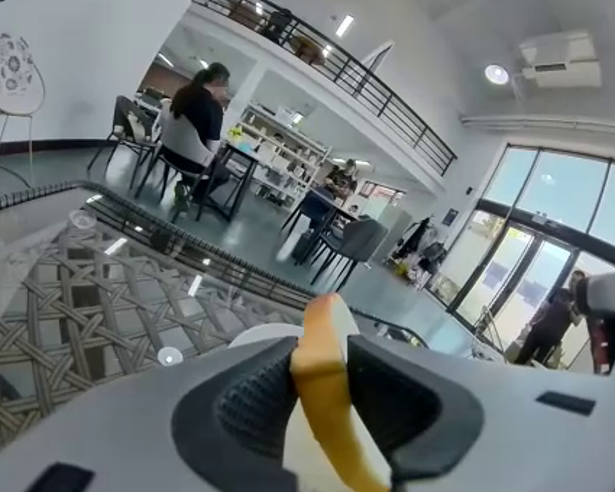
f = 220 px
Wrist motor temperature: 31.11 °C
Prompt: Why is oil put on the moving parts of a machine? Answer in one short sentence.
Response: Oil reduces friction and wear between the parts.

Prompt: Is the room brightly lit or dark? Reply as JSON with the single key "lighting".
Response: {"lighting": "bright"}

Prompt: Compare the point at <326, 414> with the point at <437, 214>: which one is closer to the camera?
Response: The point at <326, 414> is nearer the lens.

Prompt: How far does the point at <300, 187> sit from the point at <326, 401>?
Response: They're about 465 cm apart.

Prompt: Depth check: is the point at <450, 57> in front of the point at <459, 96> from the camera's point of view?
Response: Yes.

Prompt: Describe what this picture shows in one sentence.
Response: A tilted wide-angle view from a gripper shows a bright, high-ceilinged room with people, tables and chairs, a railed upper level and large glass doors.

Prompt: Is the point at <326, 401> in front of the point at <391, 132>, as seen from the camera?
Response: Yes.

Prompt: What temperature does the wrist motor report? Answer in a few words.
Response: 31.11 °C

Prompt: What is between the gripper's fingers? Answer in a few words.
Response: A curved yellow-orange item

